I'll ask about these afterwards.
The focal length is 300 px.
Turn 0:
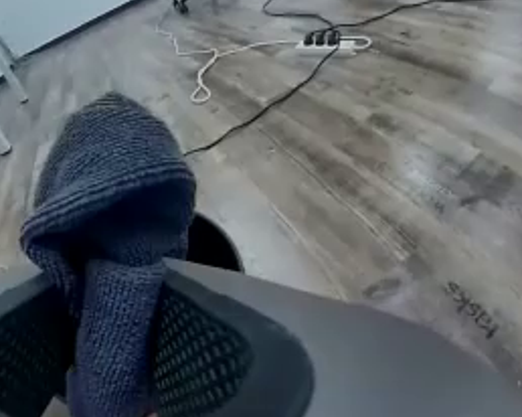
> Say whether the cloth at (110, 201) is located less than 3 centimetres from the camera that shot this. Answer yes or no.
No.
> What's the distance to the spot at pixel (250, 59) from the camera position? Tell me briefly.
Looks like 113.6 centimetres.
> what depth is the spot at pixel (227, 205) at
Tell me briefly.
68.2 centimetres.
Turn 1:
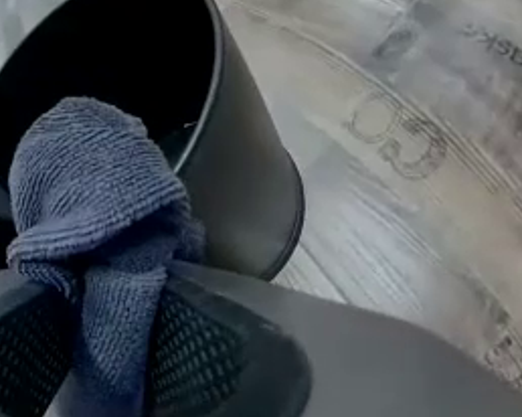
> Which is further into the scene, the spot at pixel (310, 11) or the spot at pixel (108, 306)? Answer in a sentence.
It's the spot at pixel (310, 11).
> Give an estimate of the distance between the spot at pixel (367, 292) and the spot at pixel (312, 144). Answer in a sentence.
My estimate is 16.2 centimetres.
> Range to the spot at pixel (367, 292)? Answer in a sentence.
It's 32.3 centimetres away.
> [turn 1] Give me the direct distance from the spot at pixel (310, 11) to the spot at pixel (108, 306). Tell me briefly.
Somewhere around 47.1 centimetres.
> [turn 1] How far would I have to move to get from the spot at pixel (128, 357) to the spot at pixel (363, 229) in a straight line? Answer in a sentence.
The distance is about 28.4 centimetres.
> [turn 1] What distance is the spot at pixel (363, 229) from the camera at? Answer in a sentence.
The depth is 33.7 centimetres.
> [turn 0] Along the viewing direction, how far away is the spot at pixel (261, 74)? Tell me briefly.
Maybe 103.5 centimetres.
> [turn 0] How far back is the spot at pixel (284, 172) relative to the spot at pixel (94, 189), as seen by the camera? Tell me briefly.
64.5 centimetres, approximately.
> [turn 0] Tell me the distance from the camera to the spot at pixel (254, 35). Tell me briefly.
About 129.8 centimetres from the camera.
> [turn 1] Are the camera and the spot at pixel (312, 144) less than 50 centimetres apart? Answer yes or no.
Yes.
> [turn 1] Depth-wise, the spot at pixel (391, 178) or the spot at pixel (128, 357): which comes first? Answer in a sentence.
Pretty sure it's the spot at pixel (128, 357).
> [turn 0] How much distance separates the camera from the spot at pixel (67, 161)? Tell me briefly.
Close to 7.5 centimetres.
